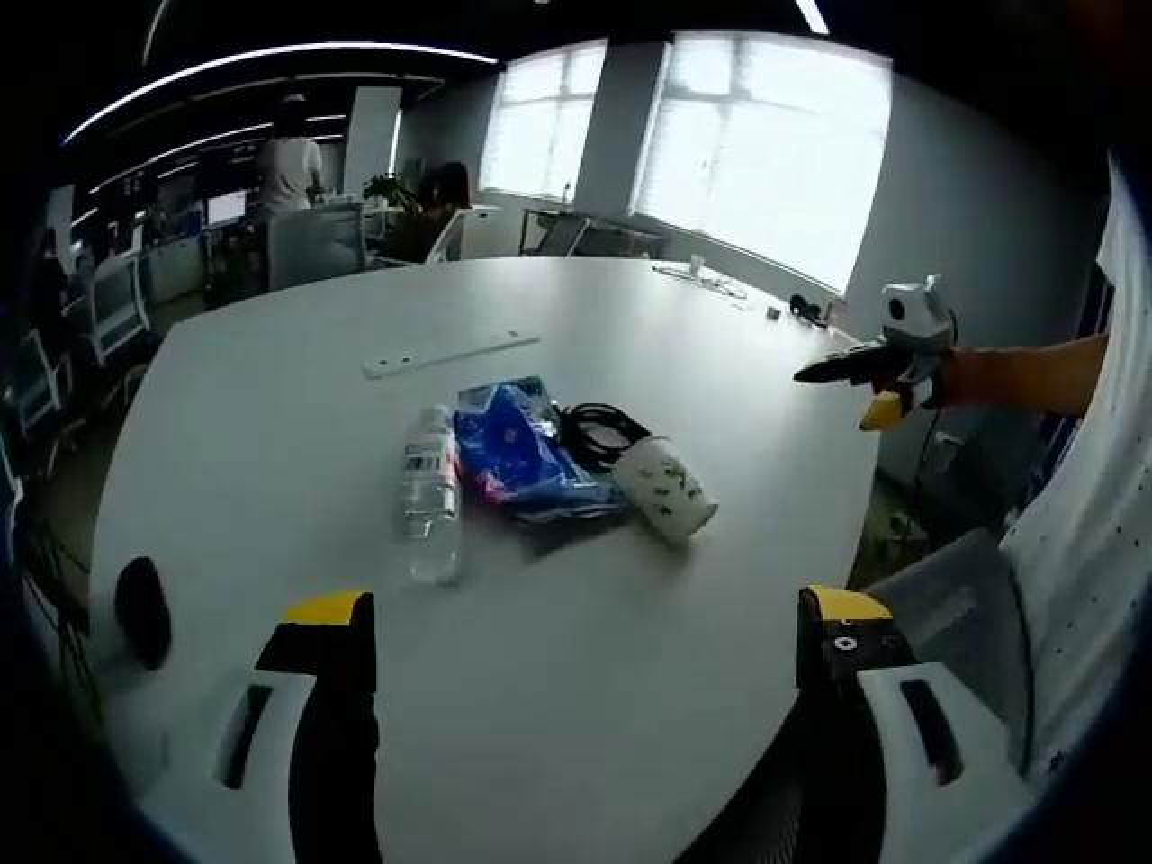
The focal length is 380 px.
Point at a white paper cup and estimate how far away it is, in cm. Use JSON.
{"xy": [650, 472], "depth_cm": 32.1}
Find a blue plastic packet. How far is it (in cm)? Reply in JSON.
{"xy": [513, 458], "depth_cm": 33.6}
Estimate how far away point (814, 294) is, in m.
1.96
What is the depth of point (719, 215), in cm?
225.7
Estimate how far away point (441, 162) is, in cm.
424.0
